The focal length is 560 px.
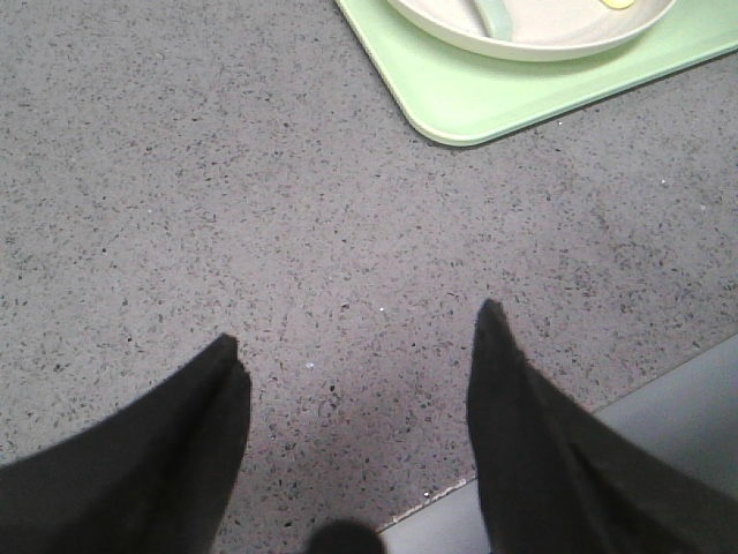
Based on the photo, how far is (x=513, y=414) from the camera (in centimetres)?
9.9

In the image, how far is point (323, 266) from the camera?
0.302m

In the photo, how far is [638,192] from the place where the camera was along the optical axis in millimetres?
334

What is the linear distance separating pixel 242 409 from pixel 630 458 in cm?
6.8

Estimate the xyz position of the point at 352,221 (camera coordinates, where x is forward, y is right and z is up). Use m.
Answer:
(0.316, -0.010, 0.017)

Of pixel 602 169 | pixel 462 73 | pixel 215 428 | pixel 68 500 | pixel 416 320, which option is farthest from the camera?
pixel 462 73

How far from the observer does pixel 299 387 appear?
0.272 meters

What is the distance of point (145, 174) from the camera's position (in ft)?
1.064

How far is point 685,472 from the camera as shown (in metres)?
0.258

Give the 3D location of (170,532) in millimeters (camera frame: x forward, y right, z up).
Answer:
(81, -28, -40)

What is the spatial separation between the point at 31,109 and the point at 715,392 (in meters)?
0.406

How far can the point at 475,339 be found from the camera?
0.128 meters

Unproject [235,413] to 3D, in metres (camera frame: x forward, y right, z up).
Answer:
(0.104, -0.025, -0.030)

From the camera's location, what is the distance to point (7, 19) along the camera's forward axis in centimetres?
37.7

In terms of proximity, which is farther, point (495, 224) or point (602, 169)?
point (602, 169)

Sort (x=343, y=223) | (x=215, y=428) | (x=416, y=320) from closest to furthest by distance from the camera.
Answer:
1. (x=215, y=428)
2. (x=416, y=320)
3. (x=343, y=223)

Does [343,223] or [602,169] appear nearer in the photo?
[343,223]

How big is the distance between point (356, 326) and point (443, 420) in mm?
62

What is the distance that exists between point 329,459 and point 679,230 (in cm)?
23.1

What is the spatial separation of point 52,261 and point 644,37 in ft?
1.306

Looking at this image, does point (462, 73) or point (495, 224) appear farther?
point (462, 73)

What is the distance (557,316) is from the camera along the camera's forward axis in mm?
294

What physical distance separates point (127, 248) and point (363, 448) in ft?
0.530
